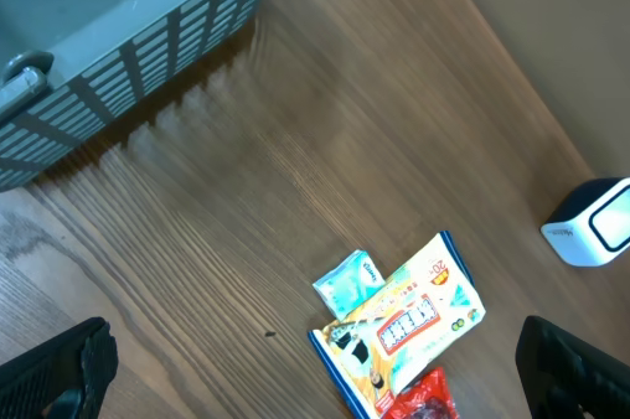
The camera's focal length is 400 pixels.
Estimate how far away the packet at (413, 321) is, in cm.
50.8
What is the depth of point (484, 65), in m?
0.582
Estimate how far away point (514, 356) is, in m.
0.578
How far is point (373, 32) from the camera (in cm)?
53.3
